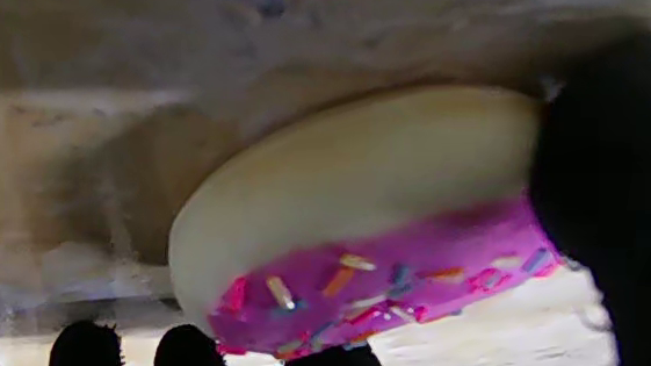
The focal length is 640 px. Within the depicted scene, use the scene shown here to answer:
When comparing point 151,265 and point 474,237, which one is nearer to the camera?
point 474,237

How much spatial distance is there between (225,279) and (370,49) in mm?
35

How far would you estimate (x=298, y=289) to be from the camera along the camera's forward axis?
8.7cm

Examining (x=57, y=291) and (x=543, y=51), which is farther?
(x=57, y=291)

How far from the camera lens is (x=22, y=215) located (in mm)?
92

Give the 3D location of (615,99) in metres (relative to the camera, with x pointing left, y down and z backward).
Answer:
(-0.032, -0.009, -0.077)

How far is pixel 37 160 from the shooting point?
0.08m

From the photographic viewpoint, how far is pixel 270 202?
8.1 centimetres

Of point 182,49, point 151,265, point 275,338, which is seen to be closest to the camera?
point 182,49

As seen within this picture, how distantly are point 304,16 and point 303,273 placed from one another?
0.03 metres

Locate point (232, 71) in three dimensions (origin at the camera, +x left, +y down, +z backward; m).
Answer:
(0.011, -0.013, -0.074)

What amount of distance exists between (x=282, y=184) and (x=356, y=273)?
16 millimetres

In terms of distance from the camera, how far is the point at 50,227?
3.80 inches

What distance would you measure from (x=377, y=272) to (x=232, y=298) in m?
0.02

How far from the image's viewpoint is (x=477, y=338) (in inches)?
9.85

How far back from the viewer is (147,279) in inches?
4.93

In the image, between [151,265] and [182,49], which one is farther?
[151,265]

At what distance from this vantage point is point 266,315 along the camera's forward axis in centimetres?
9.0

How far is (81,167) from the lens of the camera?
8.5 cm

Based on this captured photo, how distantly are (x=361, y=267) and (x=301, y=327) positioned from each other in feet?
0.05

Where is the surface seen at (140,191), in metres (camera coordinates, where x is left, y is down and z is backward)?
(0.028, 0.001, -0.093)

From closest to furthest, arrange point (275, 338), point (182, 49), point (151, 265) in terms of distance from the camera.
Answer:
point (182, 49) → point (275, 338) → point (151, 265)

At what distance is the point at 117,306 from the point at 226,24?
89 mm
